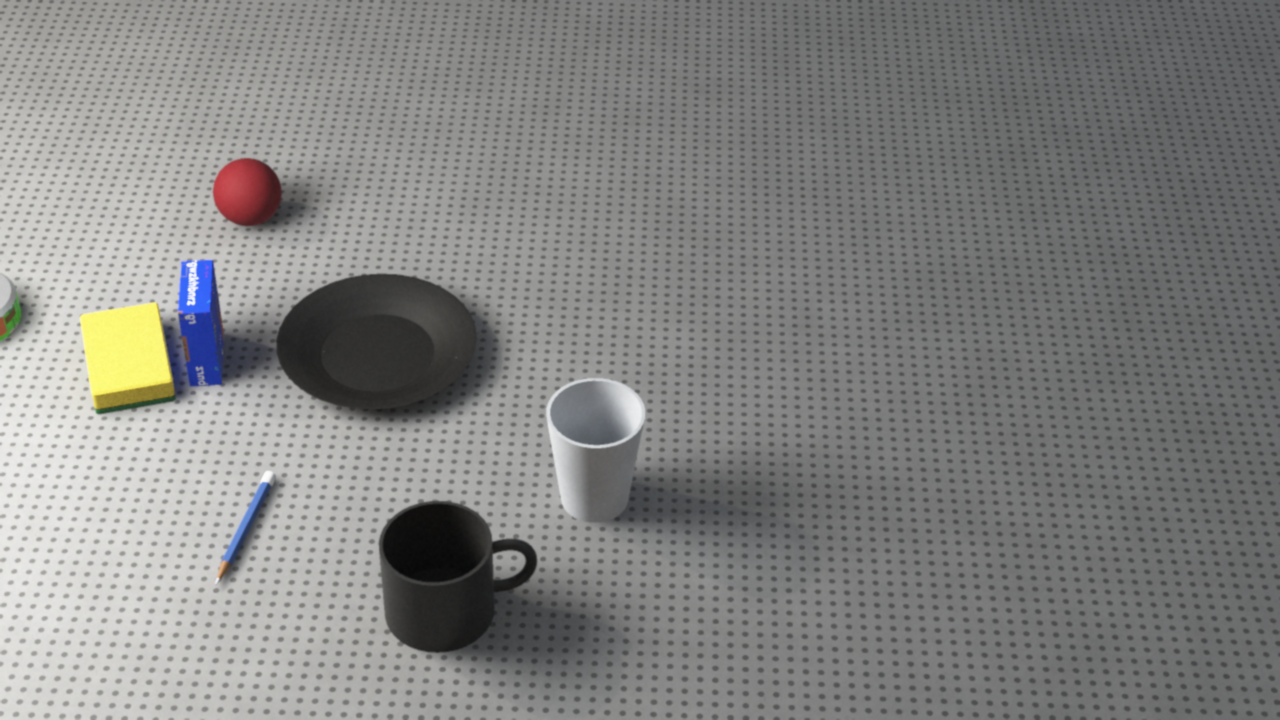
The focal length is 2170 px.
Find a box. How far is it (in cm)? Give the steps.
Pixel: (201, 323)
Opposite edges: (192, 261), (209, 385)
Apparent size = √((209 − 192)² + (385 − 261)²) = 125 px
Real size ≈ 11.4 cm
Distance = focal length × real size ÷ apparent size = 2170 × 11.4 ÷ 125 = 197.9 cm
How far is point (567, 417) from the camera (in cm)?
185.1
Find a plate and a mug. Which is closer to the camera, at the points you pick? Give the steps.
Plate: pixel (376, 341), depth ≈ 201.6 cm
Mug: pixel (443, 556), depth ≈ 180.6 cm
Compare the depths: 180.6 < 201.6
Closer: mug
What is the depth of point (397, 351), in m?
2.007
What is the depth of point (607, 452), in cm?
178.9
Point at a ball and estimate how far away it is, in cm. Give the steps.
Pixel: (247, 192)
Opposite edges: (213, 192), (281, 192)
Apparent size = 281 − 213 = 68 px
Real size ≈ 6.5 cm
Distance = focal length × real size ÷ apparent size = 2170 × 6.5 ÷ 68 = 207.4 cm
